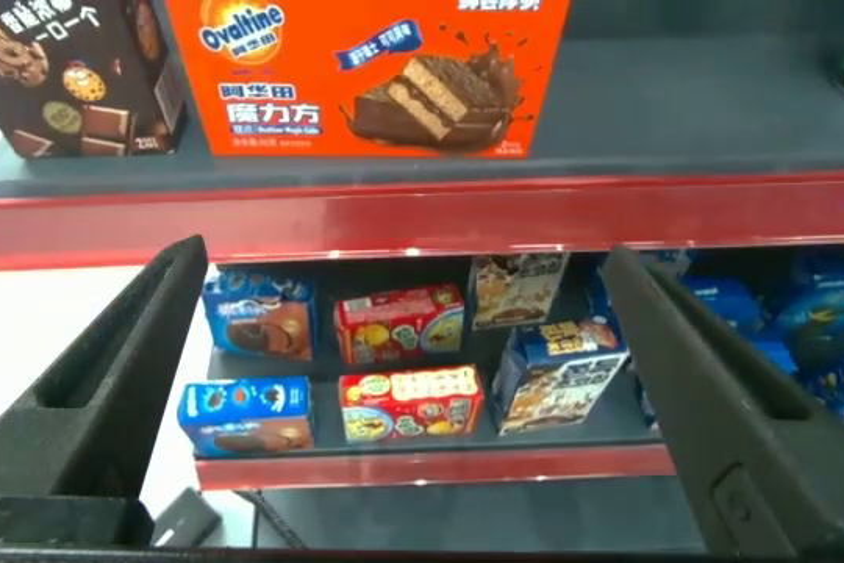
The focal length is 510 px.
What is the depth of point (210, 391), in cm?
51.9
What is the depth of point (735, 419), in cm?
8.1
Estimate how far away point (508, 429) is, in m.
0.561
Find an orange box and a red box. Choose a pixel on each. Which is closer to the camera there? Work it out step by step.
Orange box: at (366, 77), depth: about 23.6 cm
Red box: at (404, 322), depth: about 58.1 cm
Compare the depths: 23.6 < 58.1
Closer to the camera: orange box
